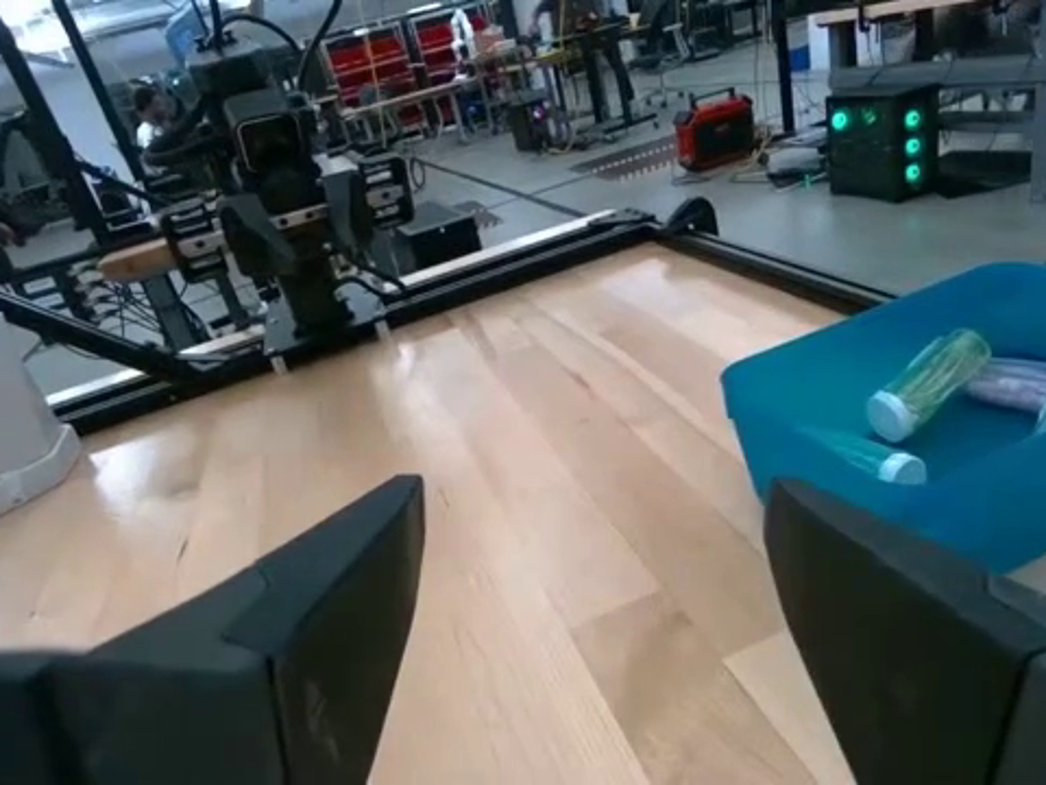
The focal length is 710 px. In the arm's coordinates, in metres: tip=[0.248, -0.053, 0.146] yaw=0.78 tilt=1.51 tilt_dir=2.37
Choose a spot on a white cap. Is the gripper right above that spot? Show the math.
White cap: at (890, 415)
Going straight down, the gripper lands: below the image
Gap right in the image: about 0.140 m
Gap up in the image: about 0.234 m
Image right, in the arm's axes = (cos(yaw), sin(yaw)) = (cos(0.78), sin(0.78)) = (0.711, 0.703)
Image up, in the arm's axes = (-sin(yaw), cos(yaw)) = (-0.703, 0.711)
Move = gap right * image right + gap up * image up = 0.140 * (0.711, 0.703) + 0.234 * (-0.703, 0.711) = (-0.065, 0.265) m
Goal = tip + move = (0.248, -0.053) + (-0.065, 0.265) = (0.183, 0.212) m
Length of the move = sqrt((-0.065)^2 + 0.265^2) = 0.273 m
Lined up (within 0.02 m)? 0.273 >= 0.02, so no
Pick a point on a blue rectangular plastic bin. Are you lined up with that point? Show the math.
Blue rectangular plastic bin: at (1025, 489)
Going straight down, the gripper lands: below the image
Gap right in the image: about 0.144 m
Gap up in the image: about 0.129 m
Image right, in the arm's axes = (cos(yaw), sin(yaw)) = (cos(0.78), sin(0.78)) = (0.711, 0.703)
Image up, in the arm's axes = (-sin(yaw), cos(yaw)) = (-0.703, 0.711)
Move = gap right * image right + gap up * image up = 0.144 * (0.711, 0.703) + 0.129 * (-0.703, 0.711) = (0.012, 0.193) m
Goal = tip + move = (0.248, -0.053) + (0.012, 0.193) = (0.260, 0.140) m
Length of the move = sqrt(0.012^2 + 0.193^2) = 0.193 m
Lined up (within 0.02 m)? 0.193 >= 0.02, so no
